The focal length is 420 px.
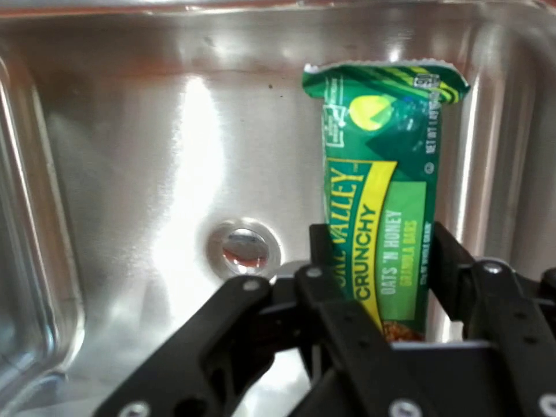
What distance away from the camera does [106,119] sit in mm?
352

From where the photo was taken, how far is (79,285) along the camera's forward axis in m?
0.420

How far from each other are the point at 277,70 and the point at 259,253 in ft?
0.491

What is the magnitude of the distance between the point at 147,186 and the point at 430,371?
317 millimetres

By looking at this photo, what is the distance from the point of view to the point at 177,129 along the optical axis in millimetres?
341

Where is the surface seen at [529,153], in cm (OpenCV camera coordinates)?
(14.7, -3.2, 24.0)

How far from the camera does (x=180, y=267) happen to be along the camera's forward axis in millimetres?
385

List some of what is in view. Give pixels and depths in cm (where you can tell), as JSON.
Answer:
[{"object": "yellow band", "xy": [372, 176]}, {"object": "drain", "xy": [244, 250], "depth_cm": 36.4}]

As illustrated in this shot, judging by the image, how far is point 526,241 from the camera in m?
0.246

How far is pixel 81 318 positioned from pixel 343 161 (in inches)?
15.14

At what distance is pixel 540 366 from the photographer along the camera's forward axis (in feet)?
0.255

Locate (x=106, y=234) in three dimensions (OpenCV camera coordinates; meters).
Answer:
(-0.155, 0.023, 0.392)

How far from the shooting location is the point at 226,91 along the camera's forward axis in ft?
1.055

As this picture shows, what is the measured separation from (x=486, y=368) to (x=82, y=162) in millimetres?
361

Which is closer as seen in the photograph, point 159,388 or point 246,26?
point 159,388

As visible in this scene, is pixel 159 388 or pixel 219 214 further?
pixel 219 214

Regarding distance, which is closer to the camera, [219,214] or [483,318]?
[483,318]

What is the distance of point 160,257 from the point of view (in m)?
0.387
